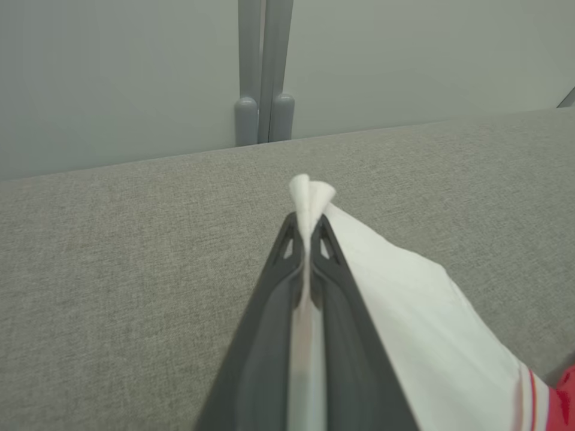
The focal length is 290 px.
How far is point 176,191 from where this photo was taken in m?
0.197

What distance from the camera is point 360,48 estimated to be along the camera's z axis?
0.483 m

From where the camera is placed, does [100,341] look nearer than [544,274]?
Yes

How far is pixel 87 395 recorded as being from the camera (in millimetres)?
120

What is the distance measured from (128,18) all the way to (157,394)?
0.421m

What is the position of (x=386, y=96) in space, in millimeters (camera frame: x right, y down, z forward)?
(202, -245, 582)

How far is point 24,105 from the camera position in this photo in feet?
1.291

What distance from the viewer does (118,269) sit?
15.5cm

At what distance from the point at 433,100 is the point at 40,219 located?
71.3 centimetres

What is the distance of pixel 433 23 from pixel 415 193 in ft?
1.458

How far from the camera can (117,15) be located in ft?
1.139

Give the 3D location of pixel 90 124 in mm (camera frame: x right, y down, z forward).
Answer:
(-303, -141, 445)

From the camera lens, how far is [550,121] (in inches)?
13.38

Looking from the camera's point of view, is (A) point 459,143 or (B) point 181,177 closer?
(B) point 181,177

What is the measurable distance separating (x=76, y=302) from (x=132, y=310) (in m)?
0.027

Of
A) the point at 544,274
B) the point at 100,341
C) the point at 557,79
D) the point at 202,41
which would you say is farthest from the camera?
the point at 557,79

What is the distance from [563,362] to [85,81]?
56.2 cm

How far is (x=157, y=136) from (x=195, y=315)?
0.436 m

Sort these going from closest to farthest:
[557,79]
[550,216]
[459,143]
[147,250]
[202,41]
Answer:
[147,250]
[550,216]
[459,143]
[202,41]
[557,79]

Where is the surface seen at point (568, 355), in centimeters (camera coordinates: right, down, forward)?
(15.7, 7.9, 15.3)

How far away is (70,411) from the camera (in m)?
0.116

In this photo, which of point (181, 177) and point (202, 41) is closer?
point (181, 177)

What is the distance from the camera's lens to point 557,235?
21.0 cm
